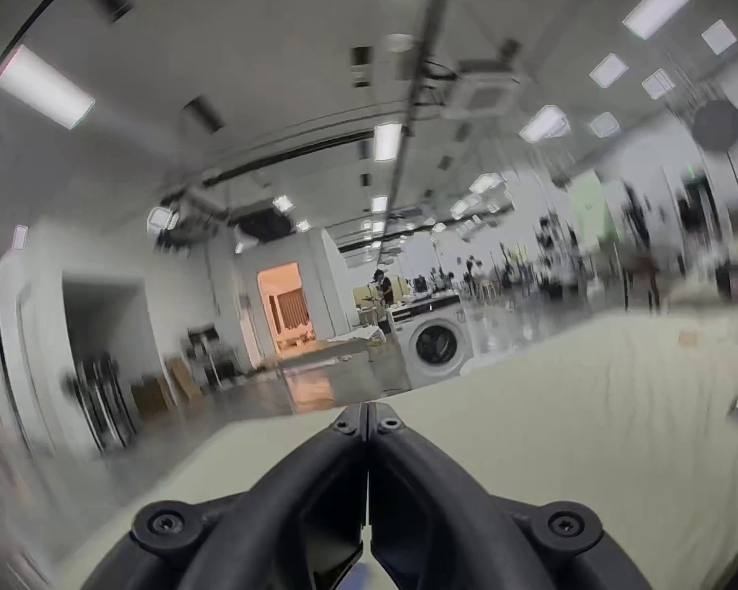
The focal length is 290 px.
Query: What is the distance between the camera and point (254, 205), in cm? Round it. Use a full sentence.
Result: In this image, the depth of point (254, 205) is roughly 568 centimetres.
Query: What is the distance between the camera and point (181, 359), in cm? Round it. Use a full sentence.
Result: From the viewpoint of this photo, point (181, 359) is 482 centimetres away.
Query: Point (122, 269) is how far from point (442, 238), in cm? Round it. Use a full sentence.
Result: The distance separating point (442, 238) and point (122, 269) is roughly 823 centimetres.
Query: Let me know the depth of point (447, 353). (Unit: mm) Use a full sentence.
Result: Point (447, 353) appears at a camera distance of 2367 millimetres.
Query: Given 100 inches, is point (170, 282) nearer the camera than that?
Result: nope
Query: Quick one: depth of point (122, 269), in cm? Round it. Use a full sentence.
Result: Point (122, 269) is at a depth of 387 centimetres.
